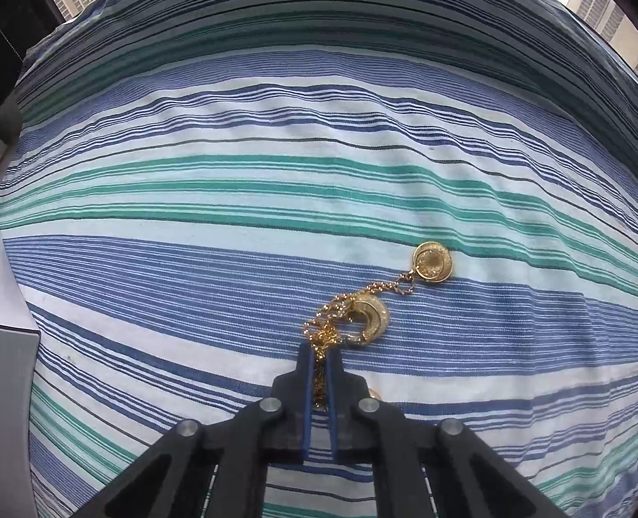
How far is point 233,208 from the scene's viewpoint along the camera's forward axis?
5.61 inches

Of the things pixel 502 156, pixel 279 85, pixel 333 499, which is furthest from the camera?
pixel 279 85

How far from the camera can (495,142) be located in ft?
0.497

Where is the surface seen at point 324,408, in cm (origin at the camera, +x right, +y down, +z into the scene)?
(0.2, 6.8, 10.9)

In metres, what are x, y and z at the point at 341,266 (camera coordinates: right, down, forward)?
(0.011, 0.004, 0.130)

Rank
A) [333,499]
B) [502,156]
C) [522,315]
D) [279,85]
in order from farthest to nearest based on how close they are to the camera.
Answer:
[279,85], [502,156], [522,315], [333,499]

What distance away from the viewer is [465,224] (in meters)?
0.133

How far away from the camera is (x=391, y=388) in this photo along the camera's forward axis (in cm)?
11.1

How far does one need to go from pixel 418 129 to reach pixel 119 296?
0.714 feet

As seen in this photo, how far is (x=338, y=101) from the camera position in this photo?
0.165 m

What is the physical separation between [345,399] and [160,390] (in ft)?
0.338

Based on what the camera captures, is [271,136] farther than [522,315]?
Yes

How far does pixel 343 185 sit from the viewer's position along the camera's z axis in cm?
14.4

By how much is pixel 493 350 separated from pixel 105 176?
294 millimetres

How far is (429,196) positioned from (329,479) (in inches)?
6.21

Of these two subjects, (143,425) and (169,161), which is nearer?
(143,425)

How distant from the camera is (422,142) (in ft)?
0.496

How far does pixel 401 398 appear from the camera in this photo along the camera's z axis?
0.109 meters

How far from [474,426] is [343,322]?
9.1 cm

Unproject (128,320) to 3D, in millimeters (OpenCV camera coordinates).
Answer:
(-112, 34, 125)

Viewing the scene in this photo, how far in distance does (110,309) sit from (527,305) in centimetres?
24.8

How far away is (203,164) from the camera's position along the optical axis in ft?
0.505

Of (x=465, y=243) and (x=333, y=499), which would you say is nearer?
(x=333, y=499)
